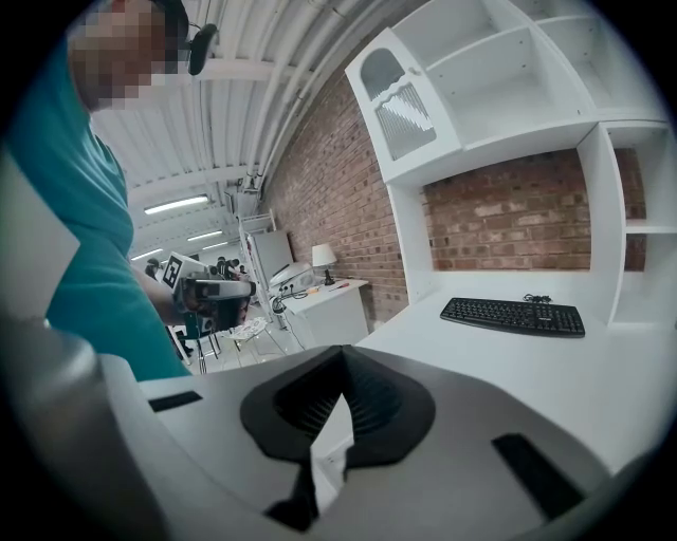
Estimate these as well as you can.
Query: How far off is point (327, 325) from whoever took this picture, in centimeters?
Result: 106.7
Query: How much further away from here is point (253, 167) than point (313, 346), in centimeters?
Result: 83.7
Query: farther from camera: point (256, 342) or point (458, 220)?
Result: point (256, 342)
Query: I'd like the distance from the camera to point (371, 224). (in centimeters)
Result: 107.6
Query: Give me the depth of point (377, 132). (in centimeters)
Result: 48.9
Query: Give the 3D distance separating point (313, 346) and point (371, 224). (in centimeters)
Result: 95.1
Query: Distance from point (253, 167) to point (458, 220), in centimeters?
Result: 255.4
